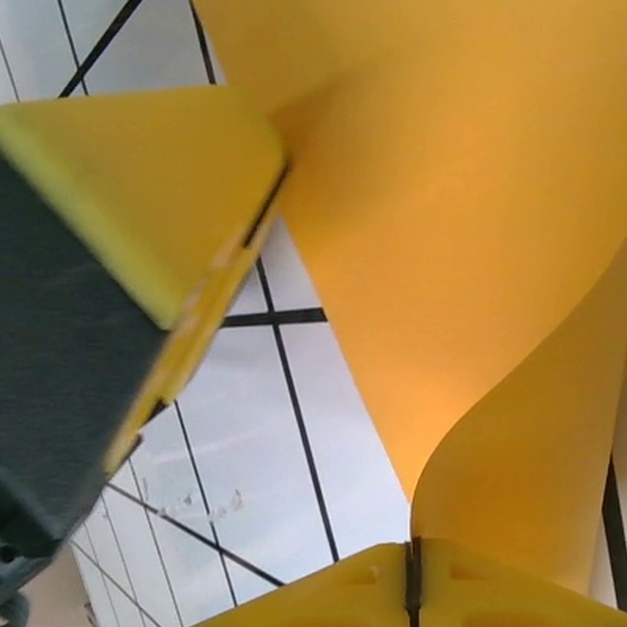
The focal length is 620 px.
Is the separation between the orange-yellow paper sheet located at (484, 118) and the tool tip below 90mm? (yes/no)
yes
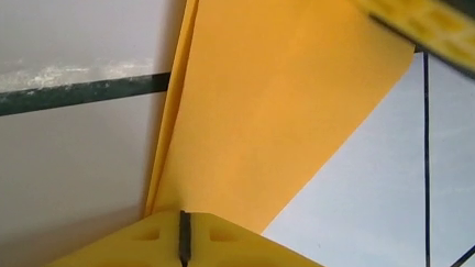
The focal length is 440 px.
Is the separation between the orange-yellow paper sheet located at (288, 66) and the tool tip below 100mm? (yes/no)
yes
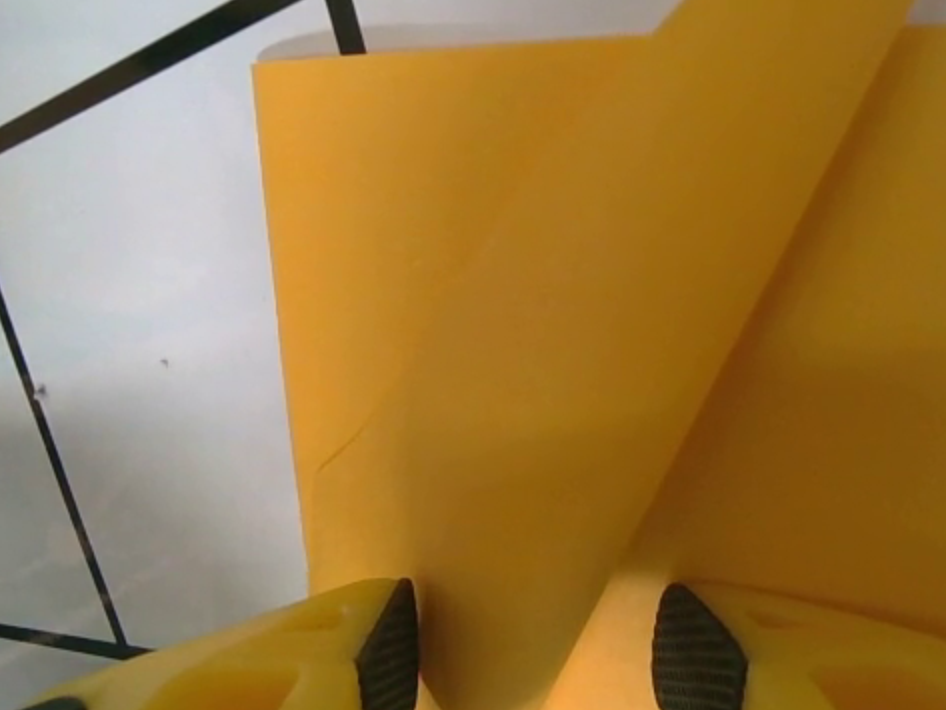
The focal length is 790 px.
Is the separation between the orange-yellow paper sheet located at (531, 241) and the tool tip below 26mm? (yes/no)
no
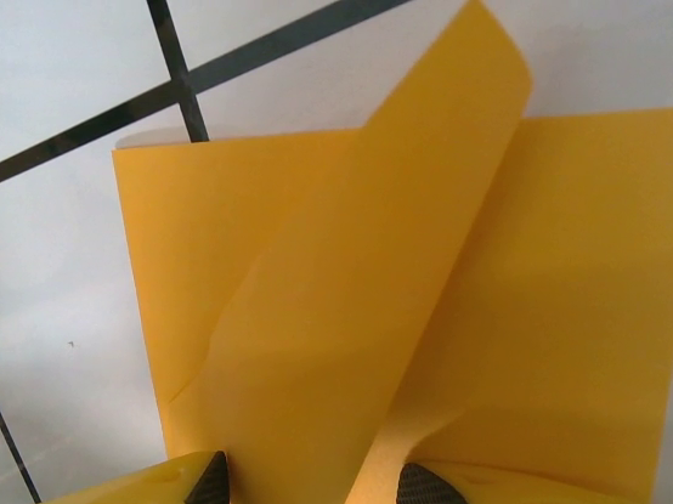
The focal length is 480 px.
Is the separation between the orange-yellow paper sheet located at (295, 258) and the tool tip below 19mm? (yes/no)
no
